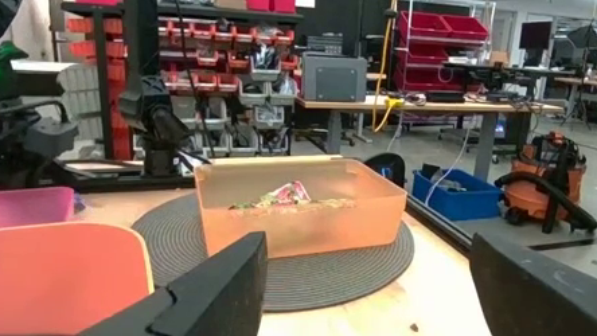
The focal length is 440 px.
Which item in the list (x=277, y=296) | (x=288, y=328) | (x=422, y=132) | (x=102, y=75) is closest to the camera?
(x=288, y=328)

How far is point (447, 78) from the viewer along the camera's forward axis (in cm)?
440.9

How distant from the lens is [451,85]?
4386 millimetres

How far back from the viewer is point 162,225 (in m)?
0.59

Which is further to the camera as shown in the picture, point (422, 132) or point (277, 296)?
point (422, 132)

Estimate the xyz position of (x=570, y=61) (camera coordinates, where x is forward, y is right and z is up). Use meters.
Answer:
(4.981, 3.284, 1.292)

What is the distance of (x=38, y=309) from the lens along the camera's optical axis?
32.0 centimetres

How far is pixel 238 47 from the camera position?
7.608 feet

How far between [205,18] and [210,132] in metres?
0.61

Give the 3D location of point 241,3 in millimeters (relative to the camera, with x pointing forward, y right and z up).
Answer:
(2248, -289, 843)

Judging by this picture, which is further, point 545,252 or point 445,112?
point 445,112

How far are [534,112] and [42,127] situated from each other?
9.746ft

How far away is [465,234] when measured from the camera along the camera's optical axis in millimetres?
549

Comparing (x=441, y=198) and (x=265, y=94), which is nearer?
(x=265, y=94)

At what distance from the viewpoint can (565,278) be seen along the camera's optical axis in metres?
0.07

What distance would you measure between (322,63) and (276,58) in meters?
0.25

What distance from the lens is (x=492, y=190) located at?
2.79m

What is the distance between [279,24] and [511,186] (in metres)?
1.79

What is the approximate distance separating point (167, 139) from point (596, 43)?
594.8 cm

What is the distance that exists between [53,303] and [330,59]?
218.6 cm

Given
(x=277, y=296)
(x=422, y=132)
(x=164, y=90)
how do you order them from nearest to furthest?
(x=277, y=296) → (x=164, y=90) → (x=422, y=132)

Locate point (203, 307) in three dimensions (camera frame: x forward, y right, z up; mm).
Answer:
(66, -14, -21)

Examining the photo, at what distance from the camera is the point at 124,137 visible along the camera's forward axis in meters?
2.47
